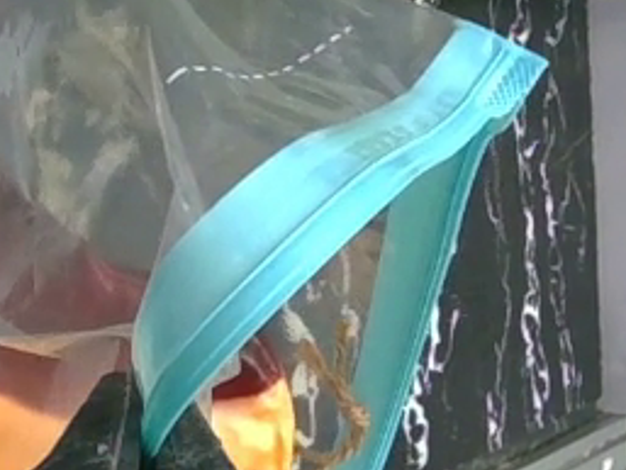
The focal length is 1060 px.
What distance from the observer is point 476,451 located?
2.149 feet

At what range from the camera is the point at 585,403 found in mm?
800

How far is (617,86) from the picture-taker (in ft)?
2.738

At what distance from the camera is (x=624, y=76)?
830 millimetres

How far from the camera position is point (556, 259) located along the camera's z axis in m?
0.756

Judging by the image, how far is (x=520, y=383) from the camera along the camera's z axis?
707 mm

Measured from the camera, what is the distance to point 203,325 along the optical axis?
127 millimetres

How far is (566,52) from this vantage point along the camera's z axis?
0.769m
